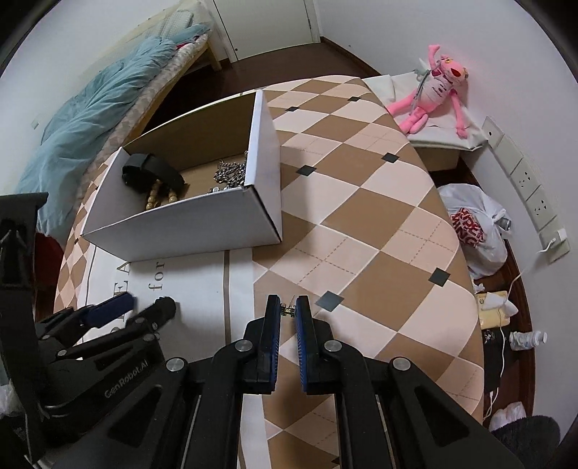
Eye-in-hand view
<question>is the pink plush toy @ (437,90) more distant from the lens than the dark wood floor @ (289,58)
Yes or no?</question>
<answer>No</answer>
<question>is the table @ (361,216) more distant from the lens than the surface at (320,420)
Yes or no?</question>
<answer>Yes</answer>
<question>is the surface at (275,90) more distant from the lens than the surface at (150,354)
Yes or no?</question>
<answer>Yes</answer>
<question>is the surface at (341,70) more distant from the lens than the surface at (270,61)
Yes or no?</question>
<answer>No</answer>
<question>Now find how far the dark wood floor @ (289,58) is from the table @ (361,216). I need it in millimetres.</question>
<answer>1965 mm</answer>
